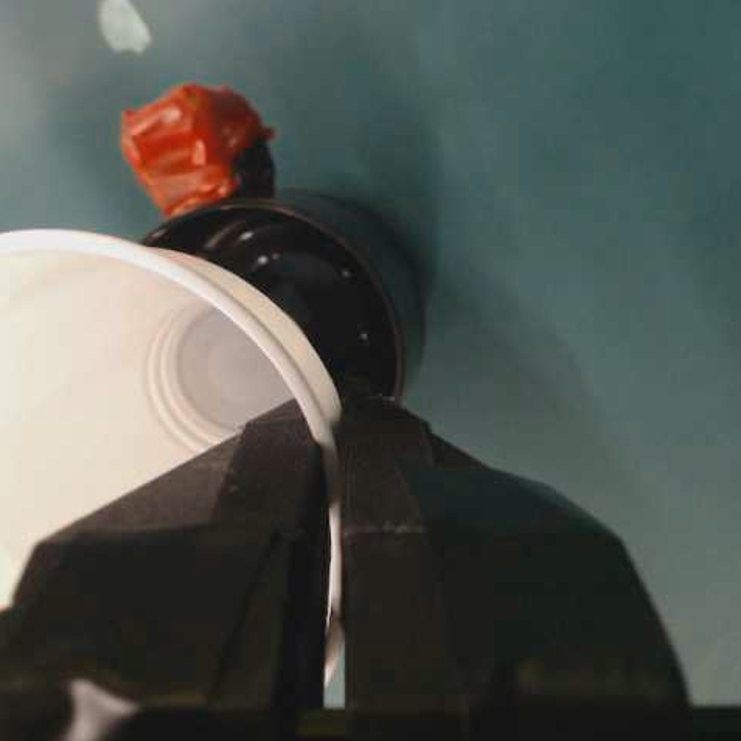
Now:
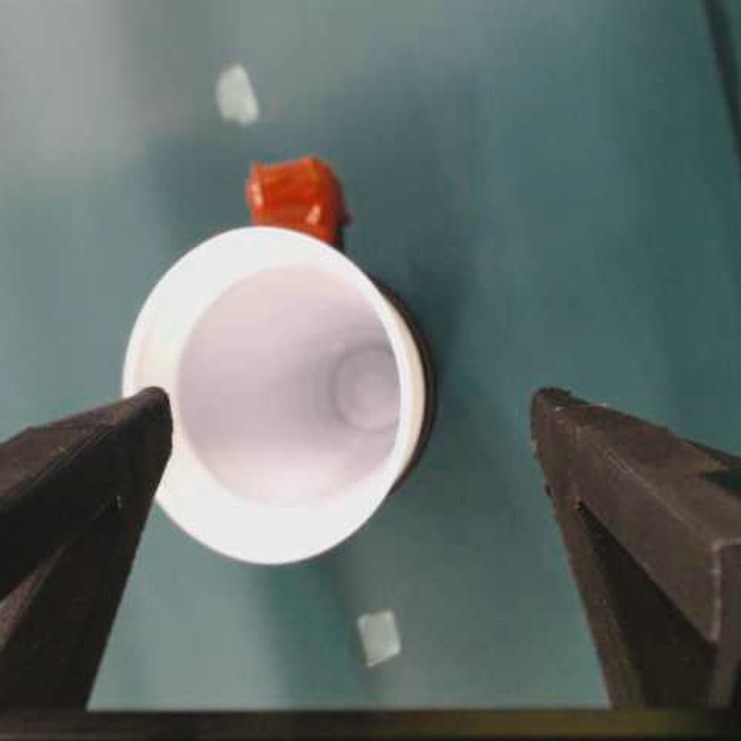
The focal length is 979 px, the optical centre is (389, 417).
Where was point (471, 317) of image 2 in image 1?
[447, 200]
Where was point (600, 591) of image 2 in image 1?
on the gripper
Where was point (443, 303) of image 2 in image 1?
[412, 192]
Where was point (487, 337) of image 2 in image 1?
[471, 218]
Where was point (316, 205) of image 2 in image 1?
[199, 142]
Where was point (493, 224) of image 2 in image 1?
[444, 84]
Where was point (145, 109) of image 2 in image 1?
[29, 65]
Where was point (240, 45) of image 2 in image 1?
out of view
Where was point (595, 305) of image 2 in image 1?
[587, 146]
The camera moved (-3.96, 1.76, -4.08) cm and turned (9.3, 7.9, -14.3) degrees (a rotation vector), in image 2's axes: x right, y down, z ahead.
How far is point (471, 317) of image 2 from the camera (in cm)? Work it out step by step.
Same point in image 1: (447, 200)
Lens distortion: small
With the camera's turn undone = (447, 200) rotated by (-9.3, -7.9, 14.3) degrees = (344, 365)
Disparity in x = 344 - 471 = -127 px
Pixels from centre = 344 - 389 = -45 px
Depth = (focal length * move right - pixels from centre * move ahead) / disparity = (979 * (-3.96) - (-45) * (-4.08)) / (-127) = (-3876.84 - 183.6) / (-127) = -4060.44 / (-127) = 32.0 cm
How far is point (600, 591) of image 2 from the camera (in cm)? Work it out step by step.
Same point in image 1: it moves with the camera, so can't triangulate
Depth by eye ≈ 10.4 cm
